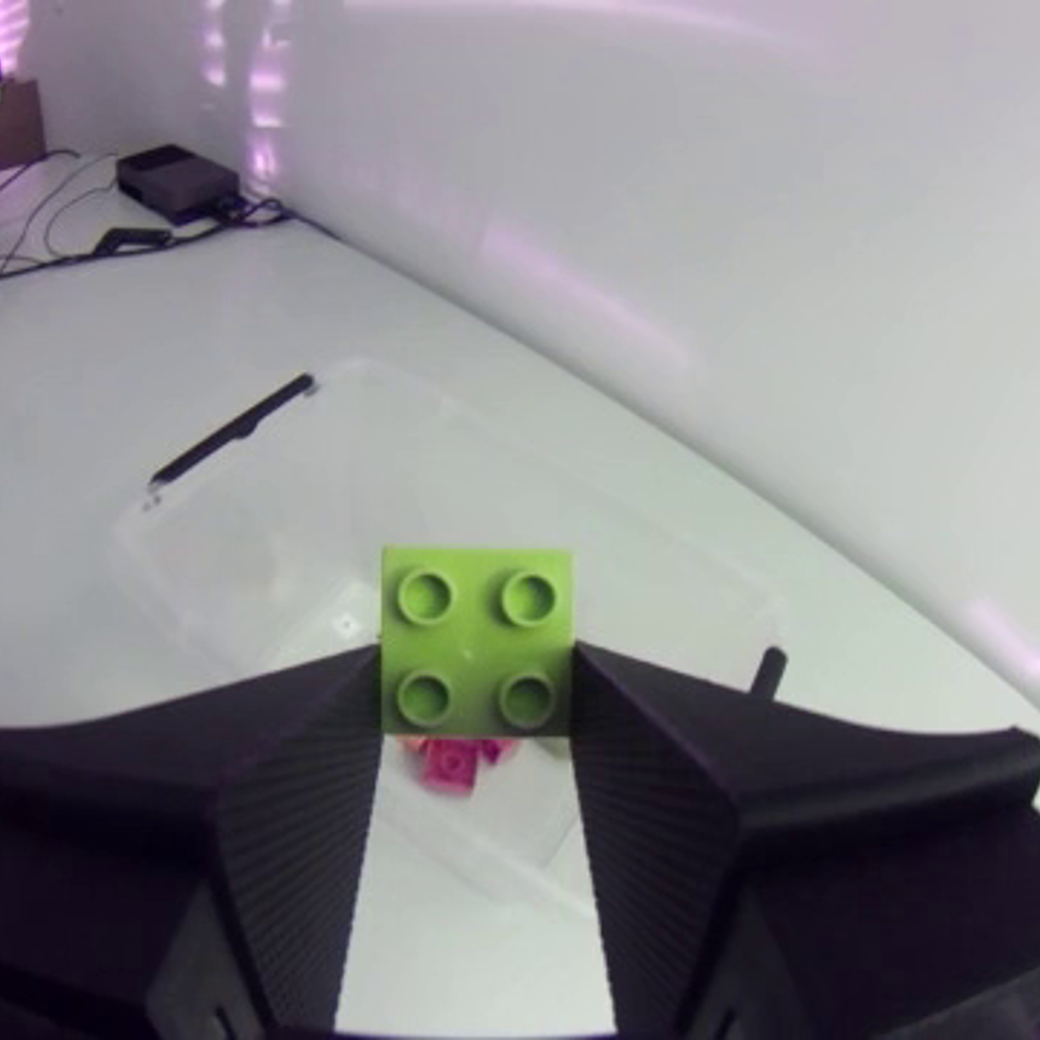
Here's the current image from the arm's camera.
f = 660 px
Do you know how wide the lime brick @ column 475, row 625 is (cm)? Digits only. 3.0
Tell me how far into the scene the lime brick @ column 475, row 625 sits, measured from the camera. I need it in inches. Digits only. 4.0
